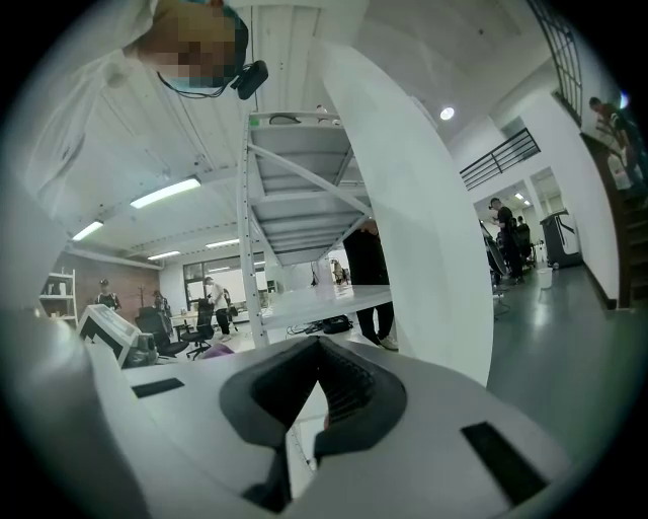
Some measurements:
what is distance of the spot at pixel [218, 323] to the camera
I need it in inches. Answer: approx. 131.2 in
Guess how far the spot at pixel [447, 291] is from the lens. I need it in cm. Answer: approx. 27.3 cm
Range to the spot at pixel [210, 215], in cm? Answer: approx. 282.7 cm
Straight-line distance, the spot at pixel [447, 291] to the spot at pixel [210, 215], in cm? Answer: approx. 386.3 cm
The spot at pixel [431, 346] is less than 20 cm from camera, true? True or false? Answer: false
